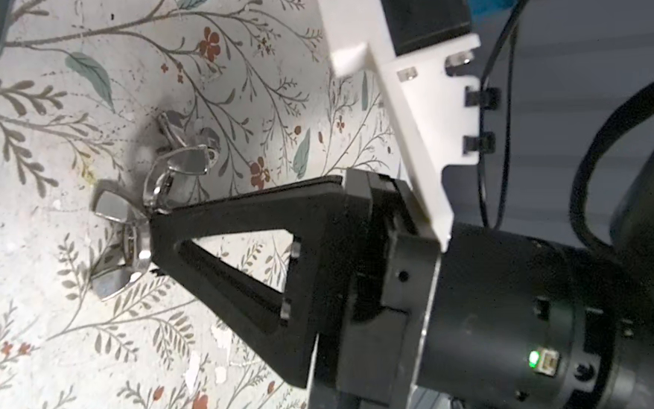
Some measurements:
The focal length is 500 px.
The surface at (x=106, y=336) — depth?
[a] 19.2 cm [b] 10.6 cm
a
Depth reading at the surface at (x=39, y=68)?
[a] 15.6 cm [b] 23.3 cm
a
Measure the straight-line distance from the surface at (x=17, y=235) to the surface at (x=466, y=278).
[a] 14.9 cm [b] 9.2 cm [c] 24.1 cm [d] 5.6 cm
a
